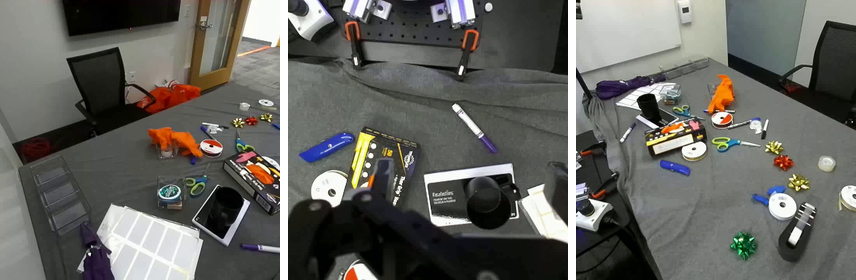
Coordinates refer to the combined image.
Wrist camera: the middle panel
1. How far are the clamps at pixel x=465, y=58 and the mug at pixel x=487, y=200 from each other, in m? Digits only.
0.304
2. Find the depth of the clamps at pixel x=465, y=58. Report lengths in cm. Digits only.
60.6
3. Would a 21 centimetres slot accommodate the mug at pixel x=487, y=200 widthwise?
yes
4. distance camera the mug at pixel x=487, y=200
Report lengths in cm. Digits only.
60.3
